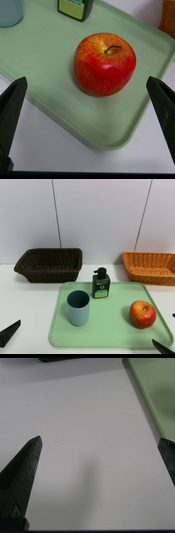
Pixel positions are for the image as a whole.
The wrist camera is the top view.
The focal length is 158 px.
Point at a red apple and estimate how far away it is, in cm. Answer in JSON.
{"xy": [104, 64], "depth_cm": 17.0}
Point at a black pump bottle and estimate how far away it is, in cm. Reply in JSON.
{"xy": [75, 9], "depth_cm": 29.3}
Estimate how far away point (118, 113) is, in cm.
21.7
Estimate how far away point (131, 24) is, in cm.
32.6
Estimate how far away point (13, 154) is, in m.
0.177
